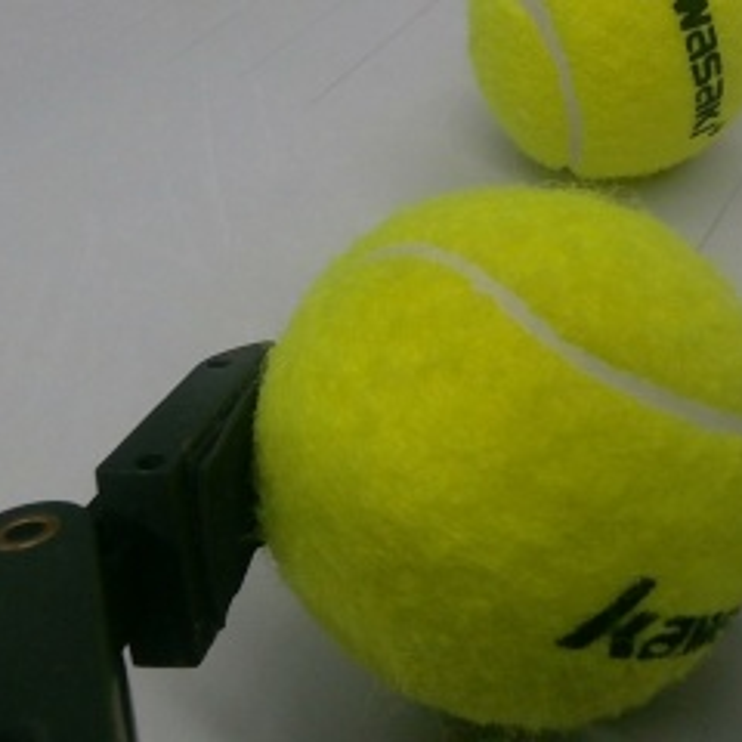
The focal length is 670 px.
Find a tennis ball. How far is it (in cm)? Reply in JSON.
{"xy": [527, 452], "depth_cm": 5.2}
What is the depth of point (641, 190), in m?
0.166
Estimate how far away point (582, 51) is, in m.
0.127
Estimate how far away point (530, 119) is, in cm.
14.5
